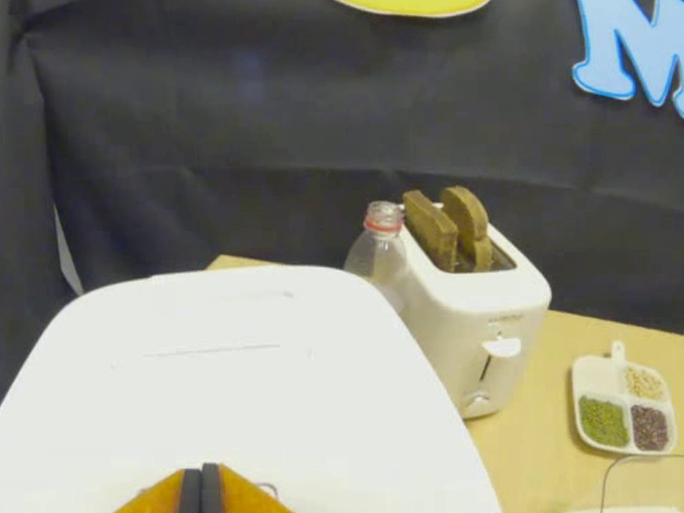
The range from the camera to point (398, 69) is 36.1 cm.
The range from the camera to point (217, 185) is 44.7 cm.
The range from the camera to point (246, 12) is 33.4 cm.
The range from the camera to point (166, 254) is 50.9 cm.
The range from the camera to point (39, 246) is 42.4 cm.
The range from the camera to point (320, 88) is 37.6 cm.
